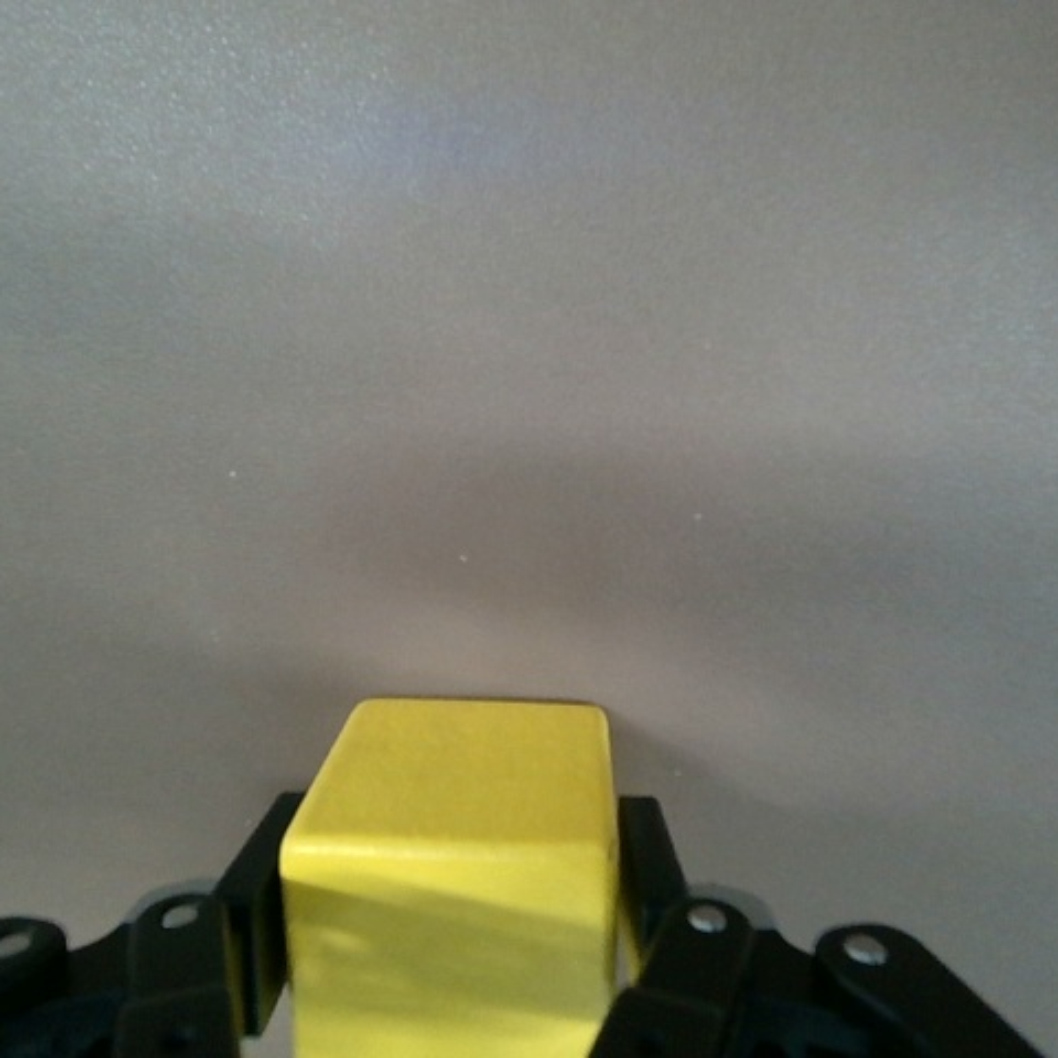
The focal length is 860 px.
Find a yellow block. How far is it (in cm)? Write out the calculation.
Location: (448, 854)
Edge pixels: (283, 878), (616, 878)
Span in pixels = 616 − 283 = 333 px
Physical span ≈ 4.8 cm
Distance from the camera = focal length × physical span / span in pixels = 860 × 4.8 / 333 = 12.4 cm
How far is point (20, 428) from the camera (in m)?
0.157
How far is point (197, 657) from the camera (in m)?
0.167
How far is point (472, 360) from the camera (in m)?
0.151
